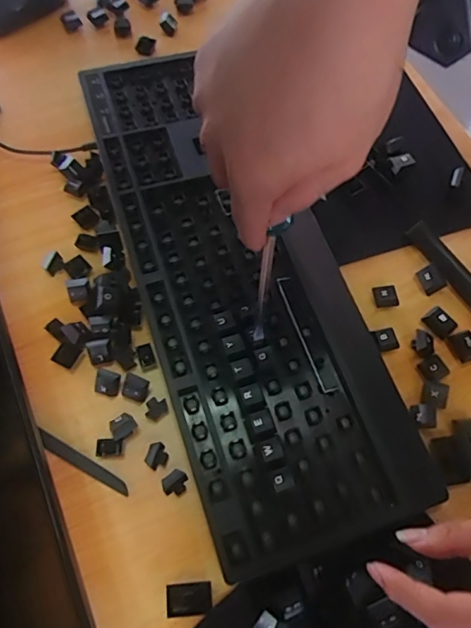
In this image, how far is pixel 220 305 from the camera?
0.38 m

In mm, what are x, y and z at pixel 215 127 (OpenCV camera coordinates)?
(-9, -80, 216)

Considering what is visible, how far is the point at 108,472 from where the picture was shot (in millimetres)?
339

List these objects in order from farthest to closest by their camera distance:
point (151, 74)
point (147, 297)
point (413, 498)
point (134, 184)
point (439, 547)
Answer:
1. point (151, 74)
2. point (134, 184)
3. point (147, 297)
4. point (413, 498)
5. point (439, 547)

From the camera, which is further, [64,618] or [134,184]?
[134,184]

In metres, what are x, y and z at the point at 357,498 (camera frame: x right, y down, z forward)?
(0.079, 0.119, 0.325)

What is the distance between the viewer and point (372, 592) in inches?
11.83

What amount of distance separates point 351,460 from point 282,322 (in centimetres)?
10.9

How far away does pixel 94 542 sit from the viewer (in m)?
0.32

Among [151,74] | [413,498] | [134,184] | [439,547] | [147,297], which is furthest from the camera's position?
[151,74]

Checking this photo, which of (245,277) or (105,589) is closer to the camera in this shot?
(105,589)

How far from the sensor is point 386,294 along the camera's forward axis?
39.0 centimetres

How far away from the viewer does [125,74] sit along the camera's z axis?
1.539 ft

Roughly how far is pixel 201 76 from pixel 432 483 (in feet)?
0.94

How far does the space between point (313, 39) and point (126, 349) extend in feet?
0.82

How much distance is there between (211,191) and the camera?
414 mm

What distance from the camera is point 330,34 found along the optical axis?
0.599 feet

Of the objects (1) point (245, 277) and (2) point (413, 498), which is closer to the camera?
(2) point (413, 498)

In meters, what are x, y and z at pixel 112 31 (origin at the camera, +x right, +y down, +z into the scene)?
(-0.125, -0.288, 0.514)

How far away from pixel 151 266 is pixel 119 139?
0.412 feet

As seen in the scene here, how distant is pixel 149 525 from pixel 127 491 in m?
0.03

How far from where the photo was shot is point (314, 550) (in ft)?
1.01

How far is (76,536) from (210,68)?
28.4 cm
